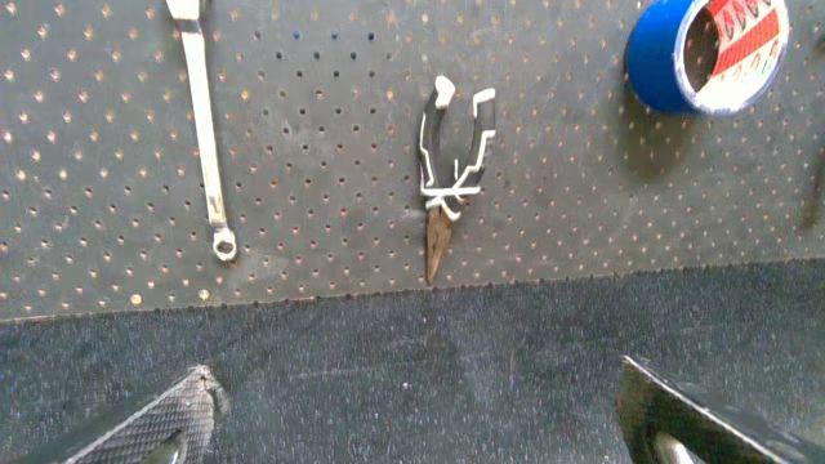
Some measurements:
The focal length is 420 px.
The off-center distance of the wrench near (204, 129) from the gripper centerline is 15.5 centimeters left.
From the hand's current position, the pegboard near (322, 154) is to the left.
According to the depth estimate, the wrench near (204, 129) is 29.3 centimeters from the camera.
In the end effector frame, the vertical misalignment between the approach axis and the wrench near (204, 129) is 0.9 centimeters up.
